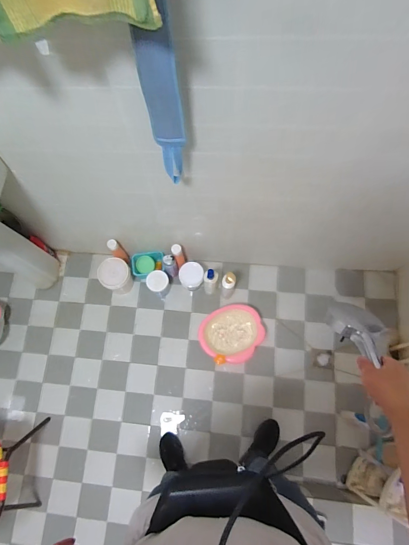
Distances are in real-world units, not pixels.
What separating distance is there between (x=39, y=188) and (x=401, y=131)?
4.653ft

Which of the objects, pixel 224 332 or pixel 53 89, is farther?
pixel 224 332

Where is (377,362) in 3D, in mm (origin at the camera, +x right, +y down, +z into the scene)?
(340, 183, 571)

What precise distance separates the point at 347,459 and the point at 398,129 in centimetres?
142.2

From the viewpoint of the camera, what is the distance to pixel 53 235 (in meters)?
1.599

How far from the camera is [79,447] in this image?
1336 millimetres

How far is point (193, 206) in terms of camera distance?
1.490 metres

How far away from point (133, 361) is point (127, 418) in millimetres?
296

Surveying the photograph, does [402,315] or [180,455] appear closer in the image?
[180,455]

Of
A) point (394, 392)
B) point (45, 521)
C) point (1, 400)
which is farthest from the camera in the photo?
point (1, 400)

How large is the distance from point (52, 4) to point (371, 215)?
133.8 centimetres

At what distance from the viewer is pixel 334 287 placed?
167.1cm

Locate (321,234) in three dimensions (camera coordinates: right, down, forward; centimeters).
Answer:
(58.5, -16.9, 155.6)

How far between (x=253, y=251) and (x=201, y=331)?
520 mm

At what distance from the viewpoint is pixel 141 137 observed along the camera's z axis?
1.123 metres

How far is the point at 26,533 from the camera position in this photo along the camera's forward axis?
1160 mm

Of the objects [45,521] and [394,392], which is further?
[45,521]

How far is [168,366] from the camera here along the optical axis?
150.8 cm

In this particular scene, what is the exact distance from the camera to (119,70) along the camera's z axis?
0.789m

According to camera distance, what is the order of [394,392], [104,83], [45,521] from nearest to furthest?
[394,392] < [104,83] < [45,521]

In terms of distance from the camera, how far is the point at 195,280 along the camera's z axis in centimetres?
160.0

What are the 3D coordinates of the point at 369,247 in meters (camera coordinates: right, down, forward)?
(0.793, -0.101, 1.494)

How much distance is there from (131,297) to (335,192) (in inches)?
44.97
